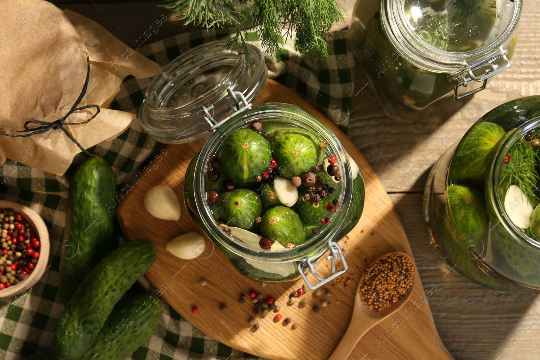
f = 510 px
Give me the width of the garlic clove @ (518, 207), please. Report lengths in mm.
15 millimeters
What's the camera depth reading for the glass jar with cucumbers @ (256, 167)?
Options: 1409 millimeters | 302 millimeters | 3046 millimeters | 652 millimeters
302 millimeters
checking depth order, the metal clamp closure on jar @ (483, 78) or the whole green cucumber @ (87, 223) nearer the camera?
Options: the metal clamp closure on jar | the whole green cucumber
the metal clamp closure on jar
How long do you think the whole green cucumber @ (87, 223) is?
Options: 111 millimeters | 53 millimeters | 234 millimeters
111 millimeters
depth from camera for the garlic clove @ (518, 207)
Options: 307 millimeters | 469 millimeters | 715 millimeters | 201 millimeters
307 millimeters
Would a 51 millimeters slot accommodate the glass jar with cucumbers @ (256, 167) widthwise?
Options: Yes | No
No
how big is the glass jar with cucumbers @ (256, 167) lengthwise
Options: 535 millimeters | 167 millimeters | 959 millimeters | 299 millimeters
167 millimeters
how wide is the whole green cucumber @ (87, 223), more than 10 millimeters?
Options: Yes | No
Yes
